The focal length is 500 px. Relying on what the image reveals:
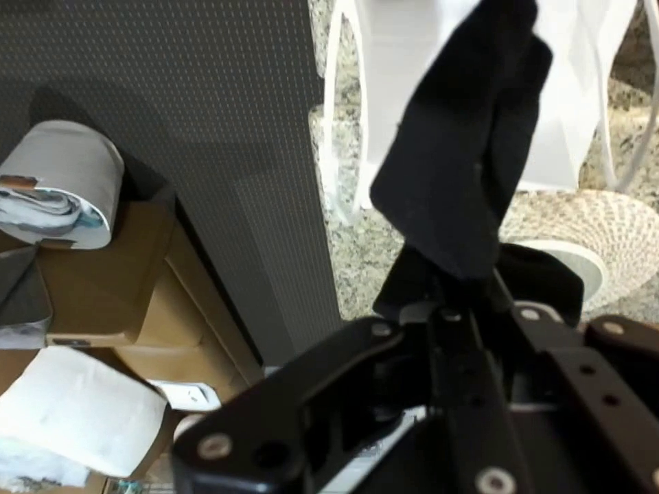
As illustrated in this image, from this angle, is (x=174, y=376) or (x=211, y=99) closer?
(x=211, y=99)

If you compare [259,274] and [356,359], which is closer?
[356,359]

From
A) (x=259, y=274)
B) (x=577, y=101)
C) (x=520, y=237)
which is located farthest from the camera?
(x=259, y=274)

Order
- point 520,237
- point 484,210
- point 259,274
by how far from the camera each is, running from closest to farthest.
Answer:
point 484,210, point 520,237, point 259,274

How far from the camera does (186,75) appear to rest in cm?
173.0

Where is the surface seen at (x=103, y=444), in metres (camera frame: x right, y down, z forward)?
(-1.150, 1.015, 2.690)

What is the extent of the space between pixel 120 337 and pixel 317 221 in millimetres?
933

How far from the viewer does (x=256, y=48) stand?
5.332 ft

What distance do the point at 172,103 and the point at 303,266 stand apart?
107.1 centimetres

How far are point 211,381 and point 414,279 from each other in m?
2.837

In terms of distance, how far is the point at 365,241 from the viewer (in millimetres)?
757

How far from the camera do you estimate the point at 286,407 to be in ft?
0.311

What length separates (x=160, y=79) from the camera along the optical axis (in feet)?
5.733

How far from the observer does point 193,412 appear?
3.244 meters

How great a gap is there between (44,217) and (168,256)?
17.86 inches

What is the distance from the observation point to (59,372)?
2.267 metres

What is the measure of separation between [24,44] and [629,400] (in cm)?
198.5

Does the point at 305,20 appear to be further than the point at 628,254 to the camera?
Yes

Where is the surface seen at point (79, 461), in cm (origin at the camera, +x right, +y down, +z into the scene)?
(-127.9, 110.8, 272.2)

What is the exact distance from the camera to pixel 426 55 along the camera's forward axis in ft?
1.472

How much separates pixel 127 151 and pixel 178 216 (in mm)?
401

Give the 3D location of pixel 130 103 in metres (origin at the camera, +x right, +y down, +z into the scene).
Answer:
(-0.694, -0.505, 1.844)

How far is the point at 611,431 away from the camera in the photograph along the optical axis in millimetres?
77
